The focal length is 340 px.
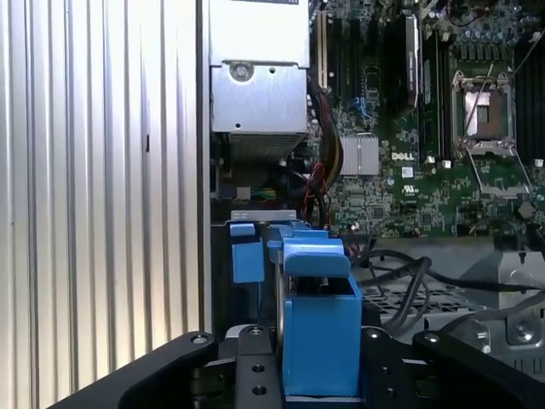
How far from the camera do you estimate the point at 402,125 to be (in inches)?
15.05

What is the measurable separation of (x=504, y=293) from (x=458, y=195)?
0.128 meters

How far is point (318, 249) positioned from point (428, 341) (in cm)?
4.4

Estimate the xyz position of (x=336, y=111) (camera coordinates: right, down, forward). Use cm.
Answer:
(7.2, -10.8, 37.3)

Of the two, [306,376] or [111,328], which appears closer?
[306,376]

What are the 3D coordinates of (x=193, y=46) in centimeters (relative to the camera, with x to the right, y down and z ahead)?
(-8.8, -18.3, 37.8)

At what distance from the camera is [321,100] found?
0.993 feet

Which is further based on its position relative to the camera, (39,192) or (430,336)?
(39,192)

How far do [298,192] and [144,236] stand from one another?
17.6 centimetres

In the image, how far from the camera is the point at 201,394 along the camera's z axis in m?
0.095

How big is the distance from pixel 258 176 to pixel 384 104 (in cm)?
16.0

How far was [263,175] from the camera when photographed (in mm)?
356

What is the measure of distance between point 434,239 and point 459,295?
74 millimetres

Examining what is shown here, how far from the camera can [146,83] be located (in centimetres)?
36.9

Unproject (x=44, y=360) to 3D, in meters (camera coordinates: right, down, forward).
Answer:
(-0.234, 0.156, 0.343)

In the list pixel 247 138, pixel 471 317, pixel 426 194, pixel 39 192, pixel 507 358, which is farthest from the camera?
pixel 426 194

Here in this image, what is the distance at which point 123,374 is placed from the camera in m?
0.084

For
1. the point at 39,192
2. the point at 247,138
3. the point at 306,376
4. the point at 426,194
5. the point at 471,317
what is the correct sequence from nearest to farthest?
1. the point at 306,376
2. the point at 247,138
3. the point at 471,317
4. the point at 39,192
5. the point at 426,194

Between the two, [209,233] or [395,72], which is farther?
[395,72]

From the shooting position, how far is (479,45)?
39.2 centimetres

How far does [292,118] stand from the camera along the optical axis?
22.1cm

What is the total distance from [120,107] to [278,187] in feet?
0.652

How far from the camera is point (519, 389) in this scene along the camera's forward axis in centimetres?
7.6
